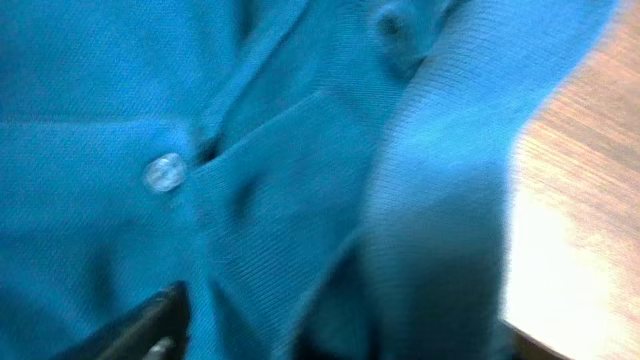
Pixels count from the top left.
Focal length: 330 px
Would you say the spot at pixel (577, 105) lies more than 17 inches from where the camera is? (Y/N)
N
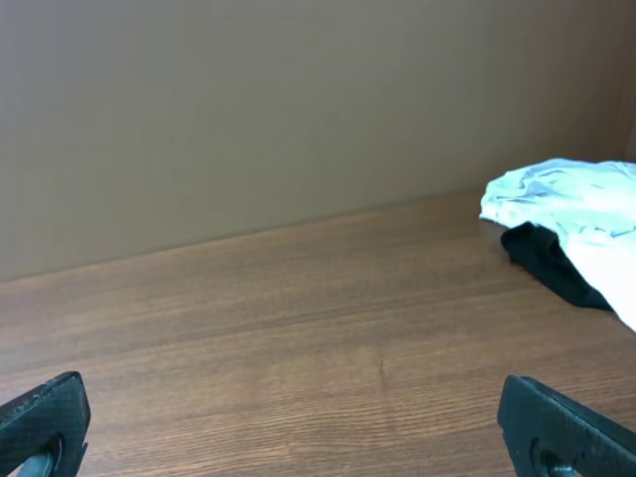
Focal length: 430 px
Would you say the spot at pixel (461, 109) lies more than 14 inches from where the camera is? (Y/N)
Y
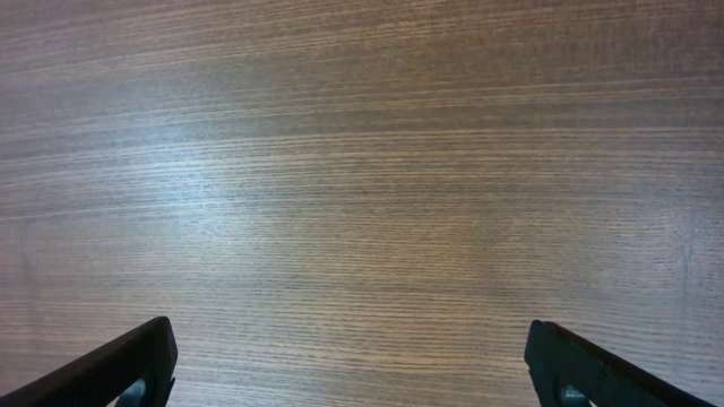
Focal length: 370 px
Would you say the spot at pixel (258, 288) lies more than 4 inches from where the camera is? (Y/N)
Y
